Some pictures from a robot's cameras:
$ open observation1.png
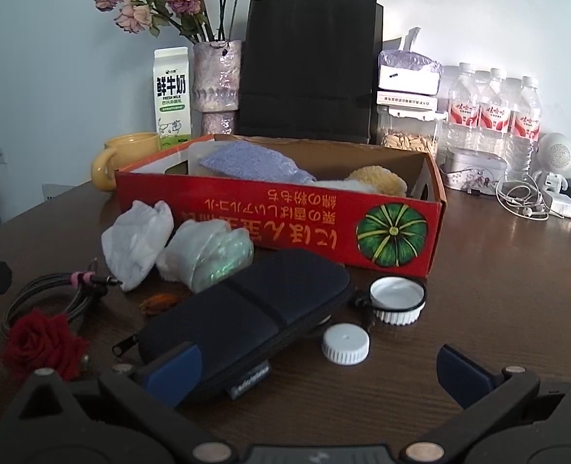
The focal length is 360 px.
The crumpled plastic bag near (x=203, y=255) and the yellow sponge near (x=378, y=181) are 8 inches apart.
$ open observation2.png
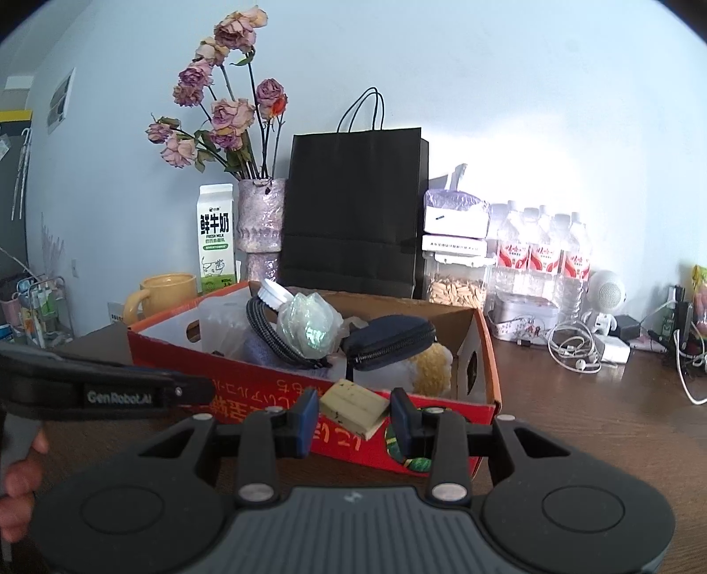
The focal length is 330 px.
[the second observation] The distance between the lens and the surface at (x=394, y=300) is 16 inches.
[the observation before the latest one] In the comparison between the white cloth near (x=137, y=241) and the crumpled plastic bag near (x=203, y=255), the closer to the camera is the crumpled plastic bag.
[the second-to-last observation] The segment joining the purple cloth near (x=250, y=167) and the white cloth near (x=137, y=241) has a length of 5 inches.
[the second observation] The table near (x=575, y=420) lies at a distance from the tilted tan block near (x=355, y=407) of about 11 inches.
